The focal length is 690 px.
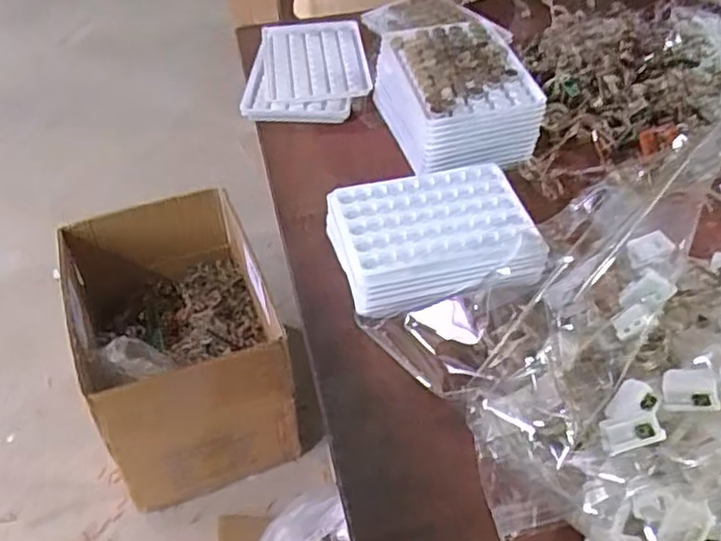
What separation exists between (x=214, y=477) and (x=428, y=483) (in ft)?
2.61

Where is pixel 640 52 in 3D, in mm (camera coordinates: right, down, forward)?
(259, -202, 641)

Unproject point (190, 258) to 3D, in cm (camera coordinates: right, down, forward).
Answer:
(-32.0, -2.3, 130.2)

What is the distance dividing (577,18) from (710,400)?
1.449 ft

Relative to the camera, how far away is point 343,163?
556 millimetres

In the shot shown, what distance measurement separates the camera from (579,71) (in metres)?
0.60

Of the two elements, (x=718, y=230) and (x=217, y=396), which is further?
(x=217, y=396)

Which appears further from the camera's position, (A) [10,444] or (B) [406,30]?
(A) [10,444]

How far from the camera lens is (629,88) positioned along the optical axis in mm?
564

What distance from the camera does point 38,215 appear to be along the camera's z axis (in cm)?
169.5

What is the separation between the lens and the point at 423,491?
367 millimetres

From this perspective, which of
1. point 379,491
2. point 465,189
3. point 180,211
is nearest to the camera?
point 379,491

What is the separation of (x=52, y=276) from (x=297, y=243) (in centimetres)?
116.9

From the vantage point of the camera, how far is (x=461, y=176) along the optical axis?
48.8cm

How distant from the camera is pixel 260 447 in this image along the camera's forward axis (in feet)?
3.53

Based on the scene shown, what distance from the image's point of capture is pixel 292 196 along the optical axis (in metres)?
0.54

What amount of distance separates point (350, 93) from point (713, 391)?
38.6cm

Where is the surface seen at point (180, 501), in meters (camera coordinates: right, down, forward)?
(-0.285, 0.366, 1.097)

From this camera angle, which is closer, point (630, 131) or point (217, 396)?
point (630, 131)

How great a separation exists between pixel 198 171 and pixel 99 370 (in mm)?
827

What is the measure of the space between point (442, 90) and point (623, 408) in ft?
0.91

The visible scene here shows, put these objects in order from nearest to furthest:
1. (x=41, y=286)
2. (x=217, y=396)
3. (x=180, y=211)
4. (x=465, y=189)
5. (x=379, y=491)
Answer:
(x=379, y=491) < (x=465, y=189) < (x=217, y=396) < (x=180, y=211) < (x=41, y=286)

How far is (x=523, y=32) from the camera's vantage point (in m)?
0.69
